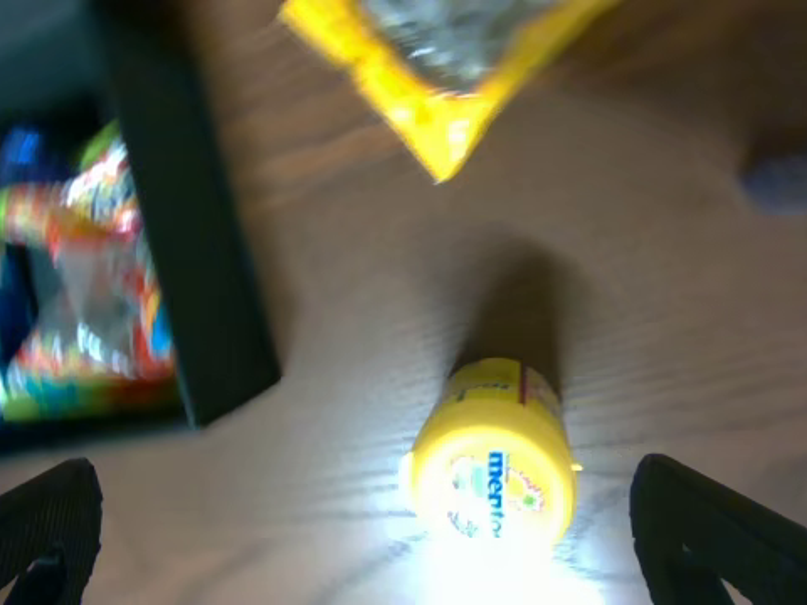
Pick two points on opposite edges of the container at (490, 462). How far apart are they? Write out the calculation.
True span ~ 5.0 cm
Edges: (416, 441), (570, 456)
Span in pixels = sqrt((570 - 416)**2 + (456 - 441)**2) = 155 px
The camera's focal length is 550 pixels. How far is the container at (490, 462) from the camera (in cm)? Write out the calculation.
Distance = focal length * true span / span in pixels = 550 * 5.0 / 155 = 17.7 cm
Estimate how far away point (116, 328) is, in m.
0.274
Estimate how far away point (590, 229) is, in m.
0.242
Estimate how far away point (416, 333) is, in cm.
27.1
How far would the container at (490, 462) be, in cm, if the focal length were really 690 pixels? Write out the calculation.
Distance = focal length * true span / span in pixels = 690 * 5.0 / 155 = 22.3 cm
